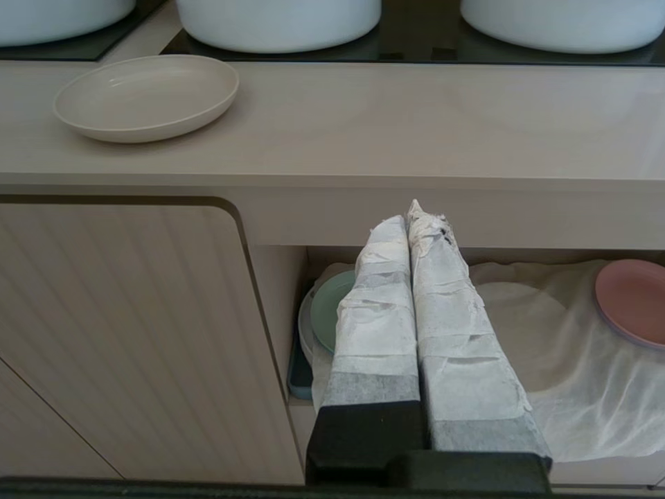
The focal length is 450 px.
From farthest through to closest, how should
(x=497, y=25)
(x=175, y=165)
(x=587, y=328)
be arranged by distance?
(x=587, y=328) → (x=497, y=25) → (x=175, y=165)

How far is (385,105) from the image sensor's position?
0.52 meters

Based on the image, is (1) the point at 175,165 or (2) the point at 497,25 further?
(2) the point at 497,25

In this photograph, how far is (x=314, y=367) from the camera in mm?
763

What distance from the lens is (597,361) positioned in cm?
72.5

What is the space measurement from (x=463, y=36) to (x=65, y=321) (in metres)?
0.69

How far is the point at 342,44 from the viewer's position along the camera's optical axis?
66.3cm

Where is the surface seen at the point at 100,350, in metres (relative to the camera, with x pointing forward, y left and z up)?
(0.658, 0.325, -0.142)

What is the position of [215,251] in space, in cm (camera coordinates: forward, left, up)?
(50.2, 12.6, -0.2)

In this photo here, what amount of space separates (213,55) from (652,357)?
854 mm

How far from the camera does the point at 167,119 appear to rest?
510 mm

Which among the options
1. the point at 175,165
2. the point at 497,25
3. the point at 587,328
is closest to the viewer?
the point at 175,165

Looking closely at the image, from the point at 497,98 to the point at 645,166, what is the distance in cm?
18.5

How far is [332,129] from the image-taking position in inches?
19.22

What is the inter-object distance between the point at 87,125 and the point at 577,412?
806 millimetres

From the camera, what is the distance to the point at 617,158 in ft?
1.40

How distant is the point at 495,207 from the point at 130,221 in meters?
0.37

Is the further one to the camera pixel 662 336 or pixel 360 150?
pixel 662 336

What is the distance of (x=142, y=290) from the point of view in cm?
55.7

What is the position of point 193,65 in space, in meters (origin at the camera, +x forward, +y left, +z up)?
(0.589, 0.176, 0.235)

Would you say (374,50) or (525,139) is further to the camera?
(374,50)

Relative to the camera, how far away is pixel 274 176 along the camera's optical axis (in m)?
0.43

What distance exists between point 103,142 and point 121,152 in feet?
0.10
